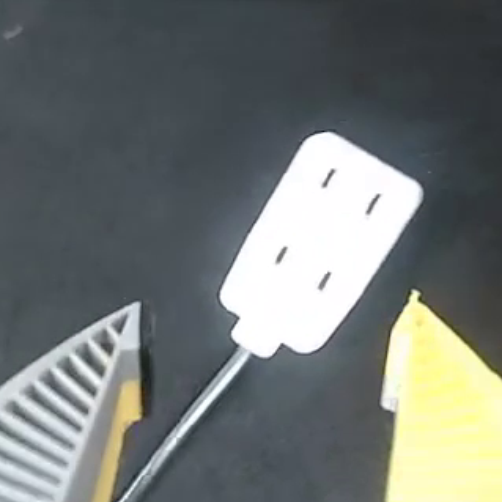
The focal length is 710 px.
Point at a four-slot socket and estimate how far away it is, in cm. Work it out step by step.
Position in the image: (320, 241)
Endpoints: (253, 353), (371, 156)
Size in pixels = sqrt((371 - 253)^2 + (353 - 156)^2) = 230 px
Actual size: about 5.8 cm
Depth = focal length * actual size / size in pixels = 710 * 5.8 / 230 = 17.9 cm
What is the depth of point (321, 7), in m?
0.192
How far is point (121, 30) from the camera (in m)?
0.199
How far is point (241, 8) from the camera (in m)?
0.195
